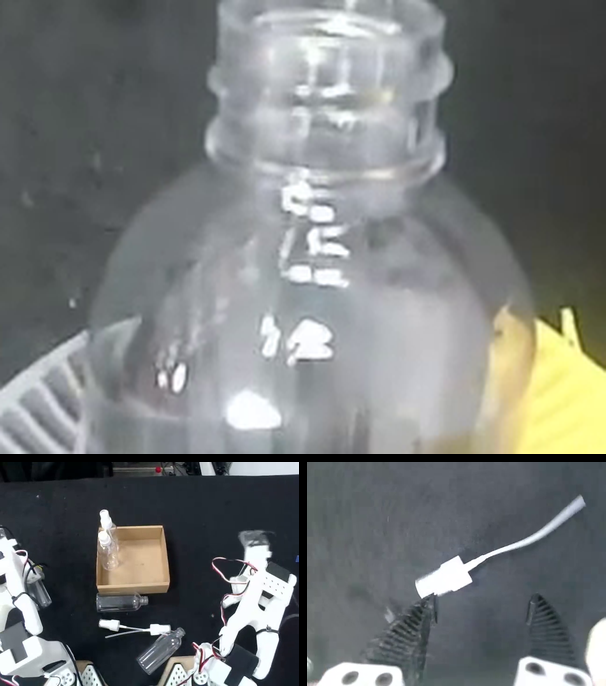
Find the distance between the surface at <103, 205> and the surface at <38, 156>. Give it in centimeters. 1.2
What distance is the surface at <565, 292> from the camera at, in centimeters? 16.0
Depth to the surface at <19, 21>, please. Give it in centimeters. 14.6
camera to the surface at <461, 10> distance pls
Give it in centimeters. 14.7
Range to the surface at <152, 174>, in centimeters? 15.3
